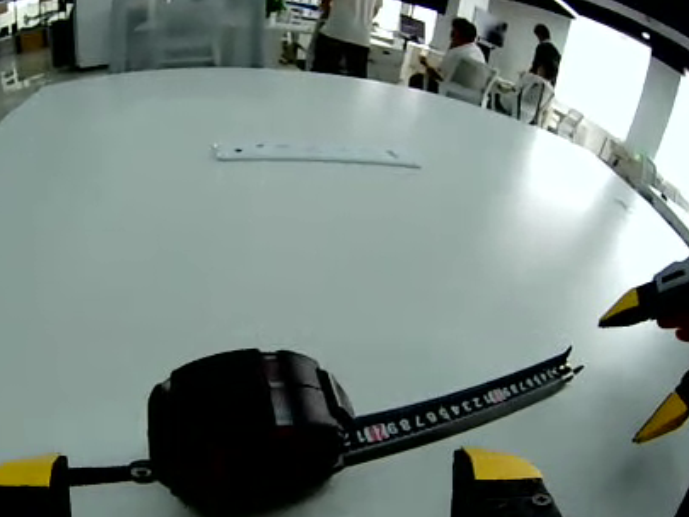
Verify: the tape measure case at [249, 431] has smaller depth from the camera than pixel [85, 56].

yep

In this image, is pixel [562, 315] over 0.26 m away from the camera?

yep

Tell me if pixel [407, 7] is farther away than pixel [16, 419].

yep

Out of pixel [540, 60] and pixel [465, 262], which one is the farther away?

pixel [540, 60]

Can you tell how far pixel [512, 70] is from the camera, in metres? Just the number.

4.33

What's the straight distance from the tape measure case at [249, 431] over to pixel [85, 56], in metres? Just the number.

5.69

How much is the distance from pixel [512, 70] to pixel [407, 7], in metres? Just the number.

1.84

